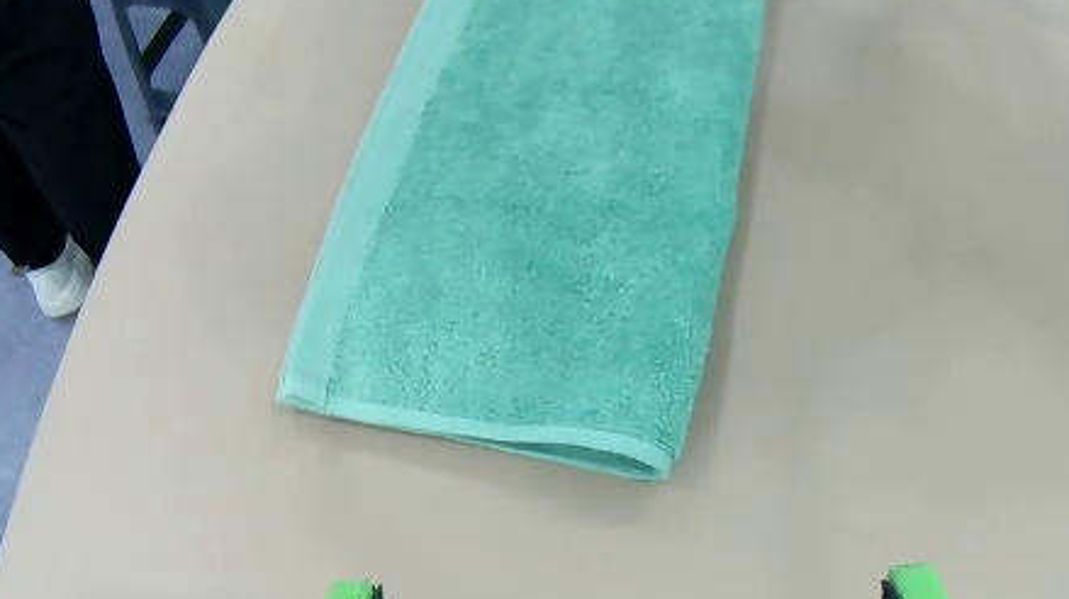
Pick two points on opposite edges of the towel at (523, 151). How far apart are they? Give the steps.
True size ≈ 17.9 cm
Opposite edges: (372, 121), (735, 195)
Size in the image = √((735 - 372)² + (195 - 121)²) = 370 px
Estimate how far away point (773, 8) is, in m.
0.455
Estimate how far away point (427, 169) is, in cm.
39.9
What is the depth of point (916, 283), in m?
0.387
